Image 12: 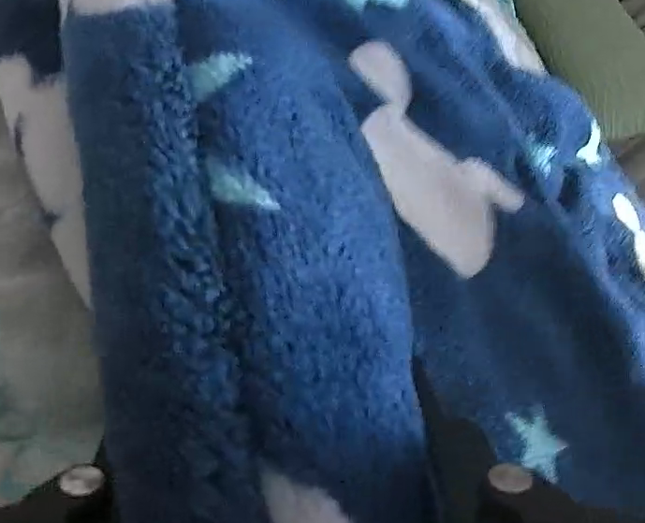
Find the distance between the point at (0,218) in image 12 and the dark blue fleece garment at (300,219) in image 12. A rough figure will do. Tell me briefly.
I get 0.08 m.
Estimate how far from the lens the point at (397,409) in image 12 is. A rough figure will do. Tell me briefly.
It's roughly 0.10 m from the lens.
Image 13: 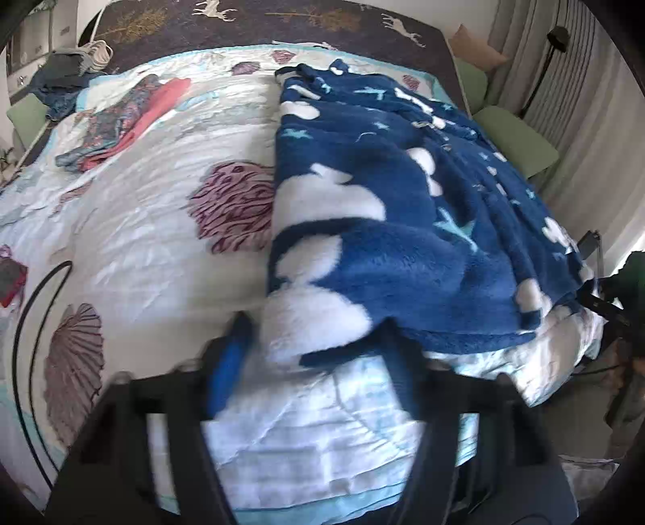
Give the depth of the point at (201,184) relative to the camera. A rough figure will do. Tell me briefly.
0.18 m or so.
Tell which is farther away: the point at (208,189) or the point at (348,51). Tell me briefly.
It's the point at (348,51).
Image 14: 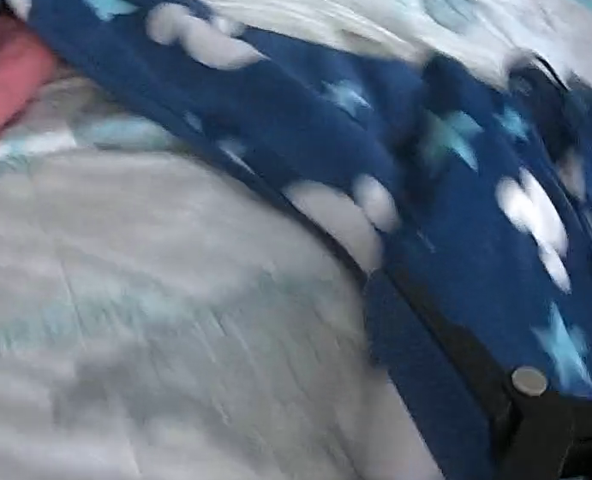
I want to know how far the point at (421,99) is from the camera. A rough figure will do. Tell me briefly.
It's 0.34 m away.
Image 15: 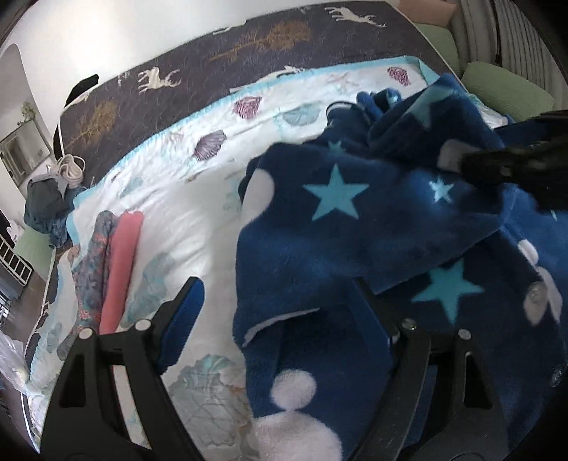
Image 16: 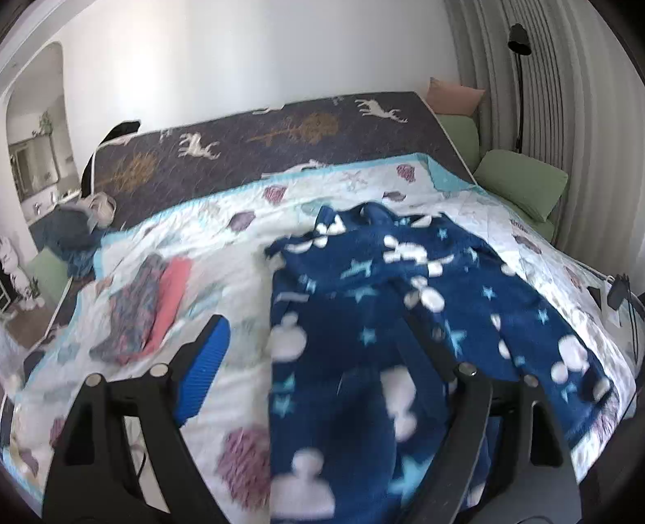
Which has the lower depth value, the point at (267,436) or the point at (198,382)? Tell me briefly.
The closer one is the point at (198,382).
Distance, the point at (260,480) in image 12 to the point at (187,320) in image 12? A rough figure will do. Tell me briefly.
Estimated: 0.03 m.
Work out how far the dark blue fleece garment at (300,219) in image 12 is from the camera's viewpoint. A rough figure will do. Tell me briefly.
Roughly 0.10 m.
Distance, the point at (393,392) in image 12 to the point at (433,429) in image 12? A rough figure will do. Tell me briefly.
Close to 0.01 m.
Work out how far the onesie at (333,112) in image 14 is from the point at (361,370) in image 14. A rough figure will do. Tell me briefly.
~0.15 m
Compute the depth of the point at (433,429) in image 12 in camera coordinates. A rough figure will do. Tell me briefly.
That's 0.10 m.
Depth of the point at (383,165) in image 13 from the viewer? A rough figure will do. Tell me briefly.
Depth: 0.15 m.
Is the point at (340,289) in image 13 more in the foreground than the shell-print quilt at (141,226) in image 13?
Yes.
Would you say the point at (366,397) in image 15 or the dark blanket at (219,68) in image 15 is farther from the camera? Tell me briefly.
It would be the dark blanket at (219,68) in image 15.
